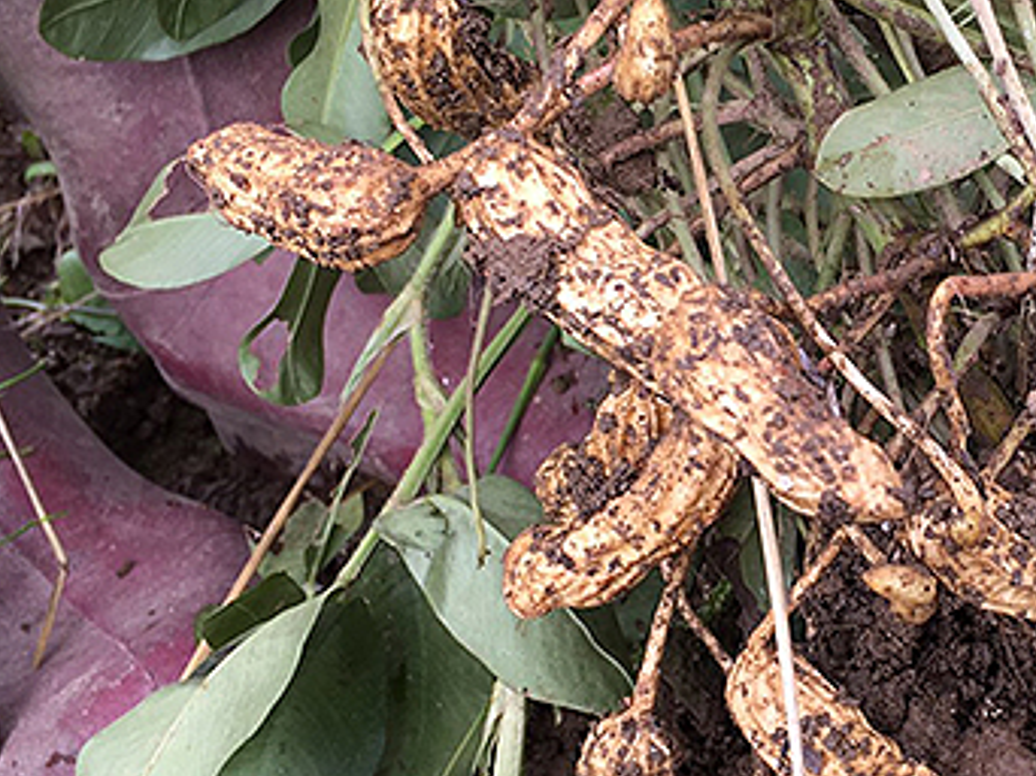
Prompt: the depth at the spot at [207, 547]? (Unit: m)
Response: 0.434 m.

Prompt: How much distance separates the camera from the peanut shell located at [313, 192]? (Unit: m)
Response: 0.287 m.

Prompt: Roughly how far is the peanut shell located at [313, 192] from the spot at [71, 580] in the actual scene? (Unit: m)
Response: 0.168 m.

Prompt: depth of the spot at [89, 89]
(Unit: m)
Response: 0.439 m.

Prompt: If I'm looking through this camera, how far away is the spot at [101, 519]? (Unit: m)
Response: 0.438 m.

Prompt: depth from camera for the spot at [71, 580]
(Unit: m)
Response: 0.429 m.

